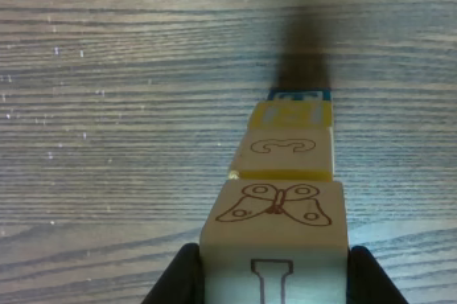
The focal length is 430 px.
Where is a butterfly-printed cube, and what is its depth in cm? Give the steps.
Pixel: (284, 153)
Edges: (237, 154), (332, 154)
Apparent span = 332 − 237 = 95 px
True span ≈ 2.8 cm
Distance = focal length × true span ÷ apparent span = 430 × 2.8 ÷ 95 = 12.7 cm
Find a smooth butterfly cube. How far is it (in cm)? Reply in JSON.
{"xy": [275, 228], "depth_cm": 8.7}
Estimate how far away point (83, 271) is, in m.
0.249
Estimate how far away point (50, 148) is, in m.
0.226
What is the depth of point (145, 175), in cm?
22.6
